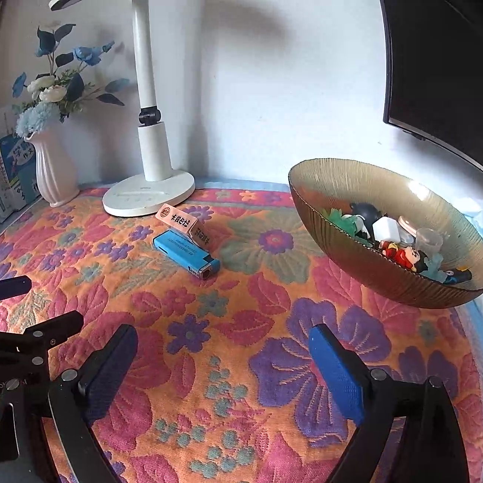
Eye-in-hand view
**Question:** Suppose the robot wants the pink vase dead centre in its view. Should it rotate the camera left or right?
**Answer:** left

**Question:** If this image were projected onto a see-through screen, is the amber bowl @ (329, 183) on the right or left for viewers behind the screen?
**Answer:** left

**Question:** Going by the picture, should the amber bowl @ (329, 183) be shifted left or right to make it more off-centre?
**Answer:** right

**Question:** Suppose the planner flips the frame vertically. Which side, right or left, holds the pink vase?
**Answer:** left

